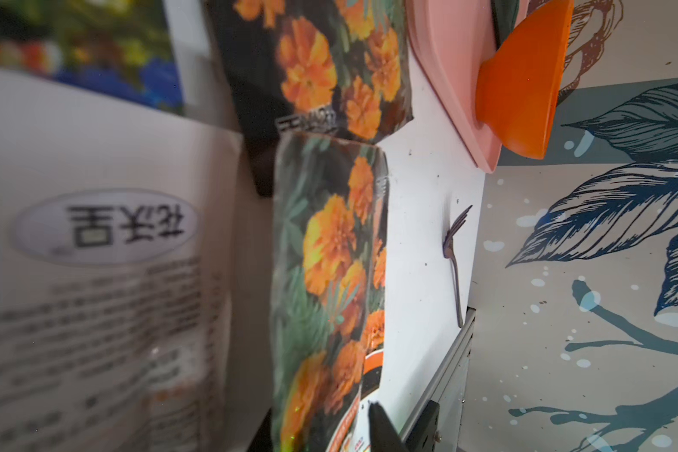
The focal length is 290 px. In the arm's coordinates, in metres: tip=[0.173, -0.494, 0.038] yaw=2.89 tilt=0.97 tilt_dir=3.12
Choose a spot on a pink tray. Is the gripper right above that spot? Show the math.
Pink tray: pixel (449, 26)
Spot straight below the gripper: (328, 416)
Gap right in the image ≈ 0.151 m
Gap up in the image ≈ 0.150 m
Image right, in the arm's axes = (cos(yaw), sin(yaw)) = (cos(2.89), sin(2.89)) = (-0.969, 0.249)
Image up, in the arm's axes = (-sin(yaw), cos(yaw)) = (-0.249, -0.969)
Move = gap right * image right + gap up * image up = 0.151 * (-0.969, 0.249) + 0.150 * (-0.249, -0.969) = (-0.184, -0.108) m
Target = tip + move = (0.173, -0.494) + (-0.184, -0.108) = (-0.011, -0.602) m
Length of the move = sqrt((-0.184)^2 + (-0.108)^2) = 0.213 m
Lined up (within 0.02 m)? 0.213 >= 0.02, so no
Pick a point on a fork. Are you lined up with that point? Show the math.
Fork: pixel (457, 224)
Spot straight below the gripper: (328, 416)
Gap right in the image ≈ 0.217 m
Gap up in the image ≈ 0.023 m
Image right, in the arm's axes = (cos(yaw), sin(yaw)) = (cos(2.89), sin(2.89)) = (-0.969, 0.249)
Image up, in the arm's axes = (-sin(yaw), cos(yaw)) = (-0.249, -0.969)
Move = gap right * image right + gap up * image up = 0.217 * (-0.969, 0.249) + 0.023 * (-0.249, -0.969) = (-0.216, 0.032) m
Target = tip + move = (0.173, -0.494) + (-0.216, 0.032) = (-0.043, -0.462) m
Length of the move = sqrt((-0.216)^2 + 0.032^2) = 0.218 m
Lined up (within 0.02 m)? 0.218 >= 0.02, so no
